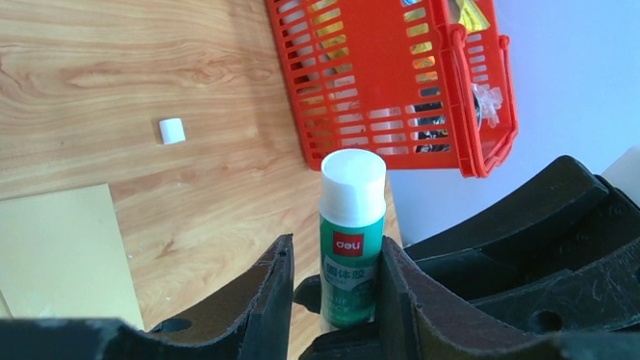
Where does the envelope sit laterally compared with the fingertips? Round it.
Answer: left by 22 cm
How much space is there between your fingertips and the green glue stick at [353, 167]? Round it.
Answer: around 4 cm
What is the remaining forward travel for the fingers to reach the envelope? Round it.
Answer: around 6 cm
